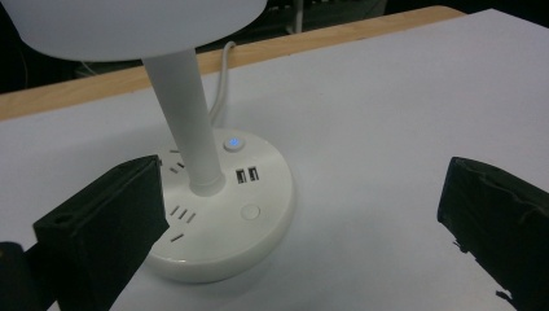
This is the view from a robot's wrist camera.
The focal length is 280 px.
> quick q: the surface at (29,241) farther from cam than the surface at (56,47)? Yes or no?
yes
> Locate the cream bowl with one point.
not in the image
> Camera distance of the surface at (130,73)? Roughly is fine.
about 38 cm
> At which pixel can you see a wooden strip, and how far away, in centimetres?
(84,87), 35 cm
